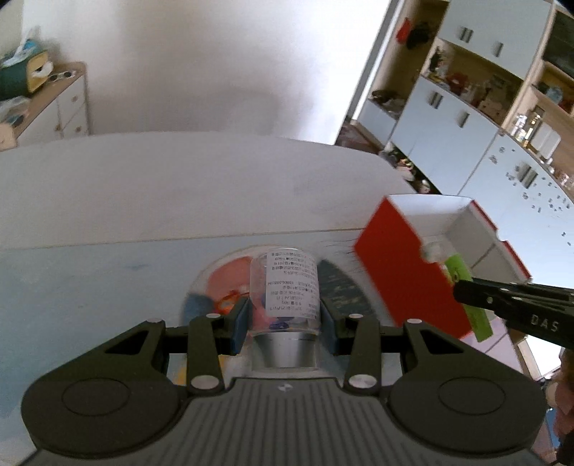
Question: What distance separates the spot at pixel [338, 44] from the camera? Use mm.
Answer: 955mm

Question: Which is farther out, the spot at pixel [210, 116] or the spot at pixel [244, 19]?
Answer: the spot at pixel [210, 116]

Question: The spot at pixel [111, 260] further away than the spot at pixel [229, 167]? (Y/N)
Answer: N

Question: Is the camera more than 730mm away from the spot at pixel [350, 292]? (Y/N)
Answer: N

Question: What is the true 3D distance from the spot at pixel [111, 260] to the spot at pixel [229, 167]? Use mm.
Answer: 262mm

Question: Depth reading at the spot at pixel [84, 171]? Use mm.
Answer: 357mm

Question: Report the point-to-point distance between the spot at pixel [350, 292] and the spot at pixel [210, 116]. Use mm.
Answer: 1054mm

